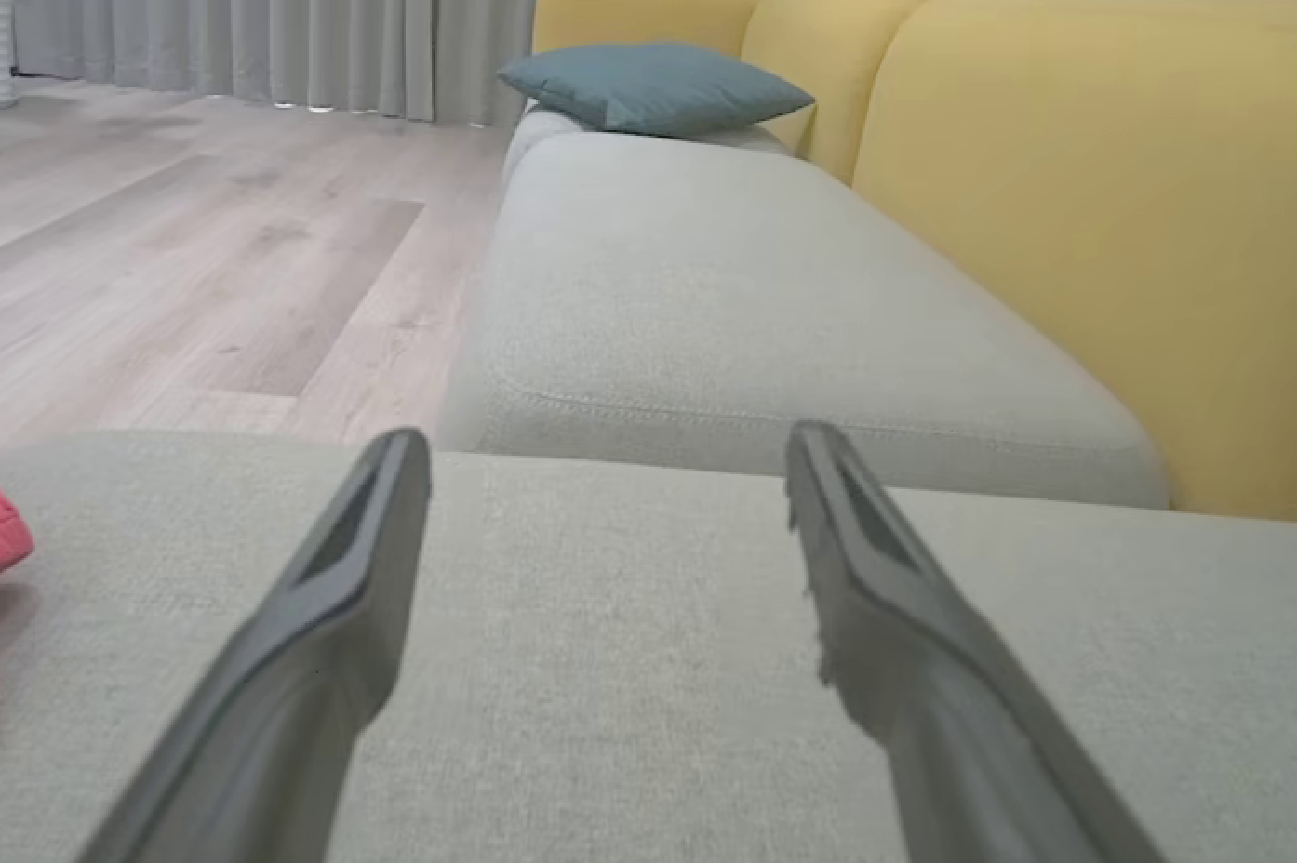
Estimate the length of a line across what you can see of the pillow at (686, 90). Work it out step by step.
Actual size ~ 57.0 cm
Edges: (518, 90), (802, 90)
Size in the image = 802 - 518 = 284 px
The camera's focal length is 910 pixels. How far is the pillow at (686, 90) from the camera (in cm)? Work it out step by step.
Depth = focal length * actual size / size in the image = 910 * 57.0 / 284 = 182.6 cm
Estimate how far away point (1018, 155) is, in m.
1.055
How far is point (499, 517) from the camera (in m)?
0.422
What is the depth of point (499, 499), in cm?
44.1
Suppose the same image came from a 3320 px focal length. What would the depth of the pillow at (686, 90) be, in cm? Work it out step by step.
Depth = focal length * actual size / size in the image = 3320 * 57.0 / 284 = 666.3 cm
